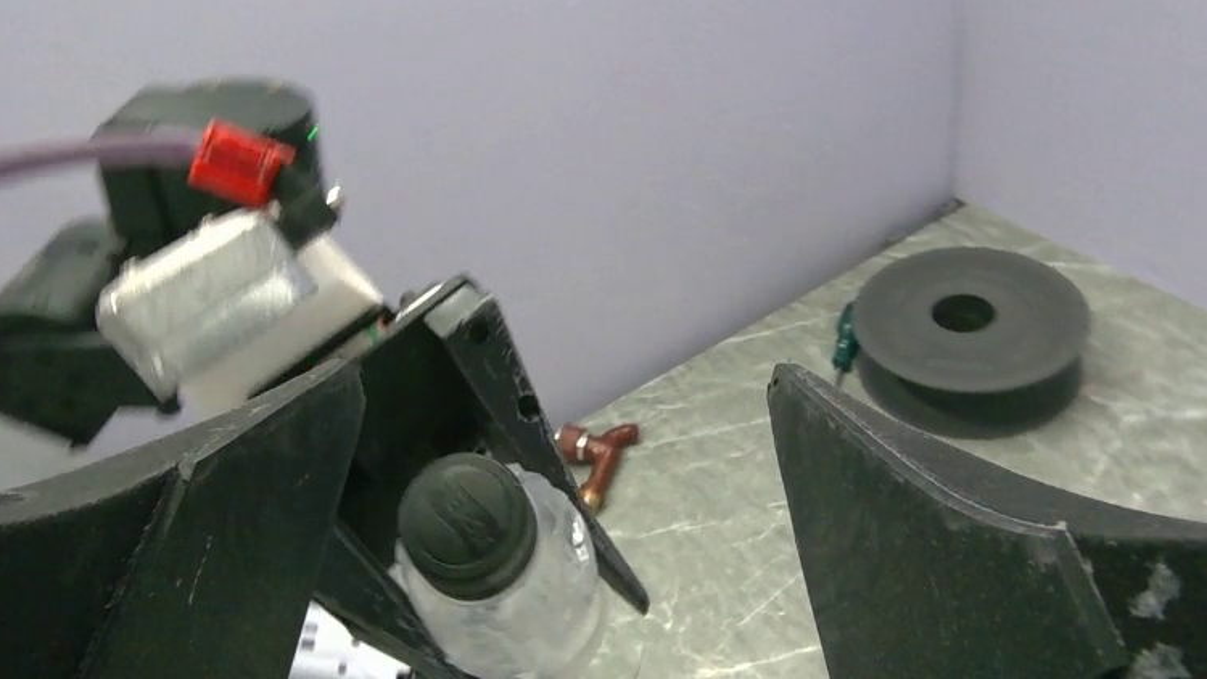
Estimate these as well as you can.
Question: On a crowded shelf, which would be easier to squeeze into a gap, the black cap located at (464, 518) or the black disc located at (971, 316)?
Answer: the black cap

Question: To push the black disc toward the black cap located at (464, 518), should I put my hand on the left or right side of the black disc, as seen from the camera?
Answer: right

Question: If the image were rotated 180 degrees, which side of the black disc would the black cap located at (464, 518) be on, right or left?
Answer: right

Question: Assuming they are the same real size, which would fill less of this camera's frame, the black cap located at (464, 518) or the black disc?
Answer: the black disc

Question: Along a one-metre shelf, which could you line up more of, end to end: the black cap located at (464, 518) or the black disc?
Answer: the black cap

